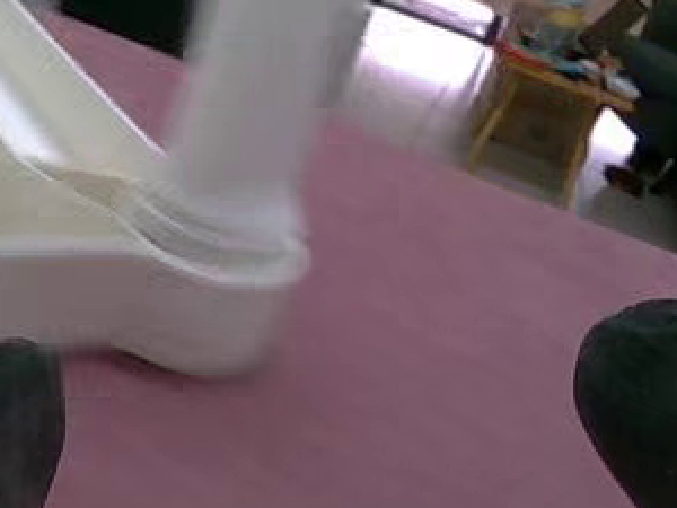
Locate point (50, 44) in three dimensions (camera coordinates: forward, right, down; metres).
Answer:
(0.391, -0.125, -0.092)

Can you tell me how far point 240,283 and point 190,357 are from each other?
2.9 cm

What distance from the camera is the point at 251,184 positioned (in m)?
0.25

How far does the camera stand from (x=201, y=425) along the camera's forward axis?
272 millimetres

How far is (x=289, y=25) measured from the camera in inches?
9.31

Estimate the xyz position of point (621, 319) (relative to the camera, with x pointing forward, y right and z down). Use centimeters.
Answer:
(9.7, 2.9, 0.7)

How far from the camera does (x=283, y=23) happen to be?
9.28 inches

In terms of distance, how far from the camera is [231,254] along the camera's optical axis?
0.838ft

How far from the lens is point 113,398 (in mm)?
265

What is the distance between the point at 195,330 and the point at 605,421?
179 mm

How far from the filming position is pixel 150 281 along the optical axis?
0.834 ft

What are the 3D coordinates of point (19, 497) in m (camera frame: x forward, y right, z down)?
(0.083, -0.030, 0.023)

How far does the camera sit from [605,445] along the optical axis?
0.10 m

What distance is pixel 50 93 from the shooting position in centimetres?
38.1

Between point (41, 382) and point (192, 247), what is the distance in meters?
0.16
